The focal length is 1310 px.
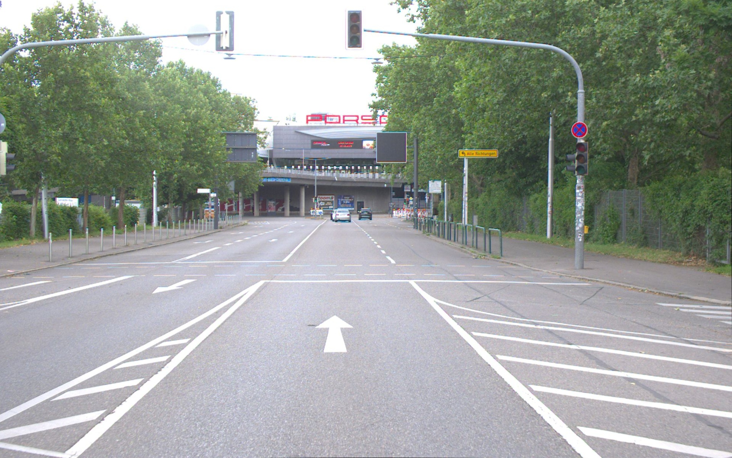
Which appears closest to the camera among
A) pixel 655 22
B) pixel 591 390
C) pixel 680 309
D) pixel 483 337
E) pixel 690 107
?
pixel 591 390

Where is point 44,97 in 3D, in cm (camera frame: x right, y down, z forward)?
(-1258, -495, 5141)

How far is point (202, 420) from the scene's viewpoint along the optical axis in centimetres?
961

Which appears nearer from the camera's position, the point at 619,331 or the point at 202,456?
the point at 202,456

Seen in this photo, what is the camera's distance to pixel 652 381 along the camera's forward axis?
1207cm

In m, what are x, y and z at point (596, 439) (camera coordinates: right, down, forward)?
(1.57, 1.44, 8.82)

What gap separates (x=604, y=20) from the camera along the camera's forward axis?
123 ft

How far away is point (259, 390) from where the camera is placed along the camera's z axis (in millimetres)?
11431

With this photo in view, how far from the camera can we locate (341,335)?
16.3m

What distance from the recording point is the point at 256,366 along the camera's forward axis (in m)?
13.1

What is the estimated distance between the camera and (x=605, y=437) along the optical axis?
8872 mm

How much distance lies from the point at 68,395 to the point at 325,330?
635cm

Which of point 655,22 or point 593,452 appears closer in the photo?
point 593,452

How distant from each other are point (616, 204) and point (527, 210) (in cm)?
2426

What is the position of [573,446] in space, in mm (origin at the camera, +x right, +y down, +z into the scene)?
(1392, 1460, 8643)

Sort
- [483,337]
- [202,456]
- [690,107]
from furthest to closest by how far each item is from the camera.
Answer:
[690,107] > [483,337] > [202,456]

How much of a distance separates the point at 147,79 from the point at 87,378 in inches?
2204

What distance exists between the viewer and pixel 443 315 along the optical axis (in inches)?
766

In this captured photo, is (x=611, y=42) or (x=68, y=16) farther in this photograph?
(x=68, y=16)

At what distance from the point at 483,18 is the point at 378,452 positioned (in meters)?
33.5

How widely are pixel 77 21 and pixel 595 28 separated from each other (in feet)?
83.3

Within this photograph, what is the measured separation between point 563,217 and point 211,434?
4874cm

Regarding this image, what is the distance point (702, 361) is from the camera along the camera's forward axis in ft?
45.7
